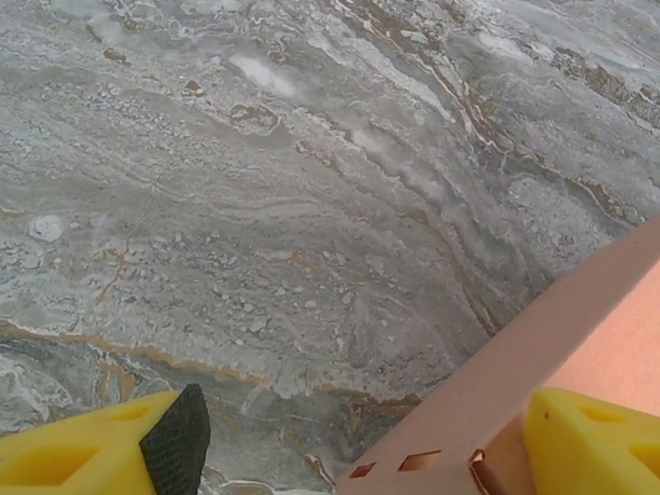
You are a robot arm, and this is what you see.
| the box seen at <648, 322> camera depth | 11cm. |
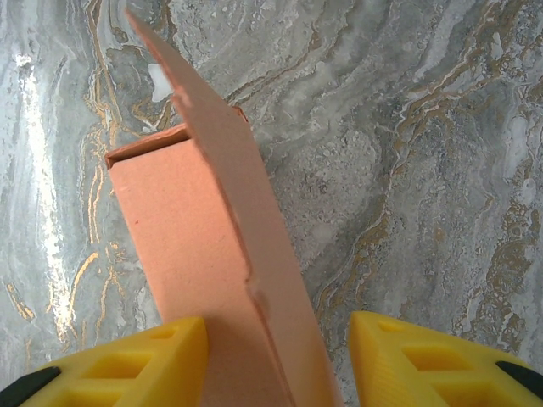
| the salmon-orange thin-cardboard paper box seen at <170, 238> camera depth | 9cm. |
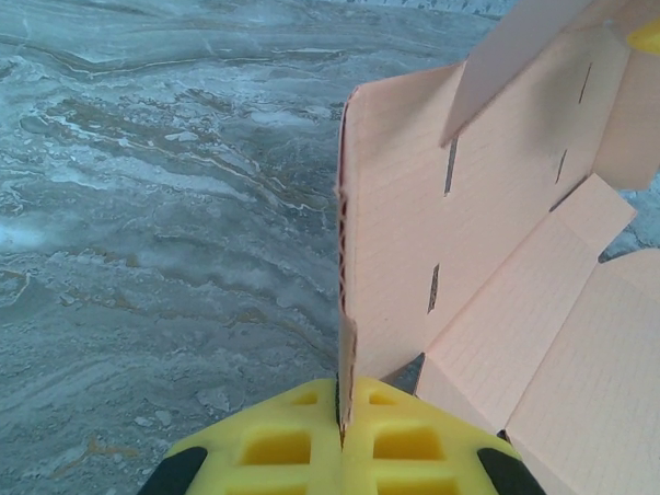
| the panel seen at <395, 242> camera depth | 10cm. |
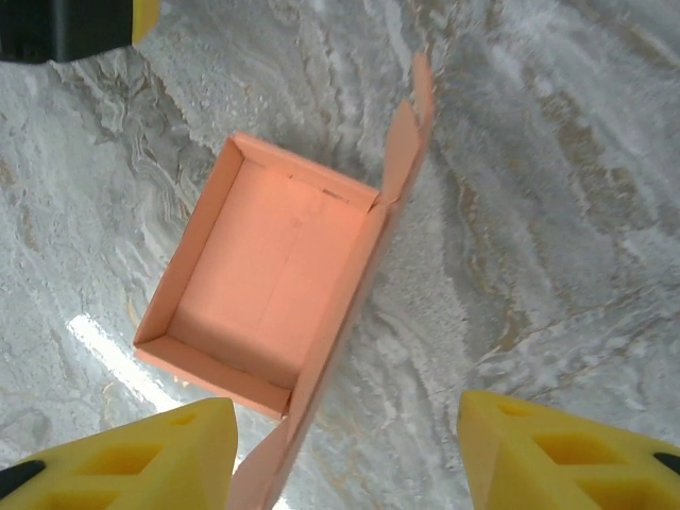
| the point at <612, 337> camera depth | 29cm. |
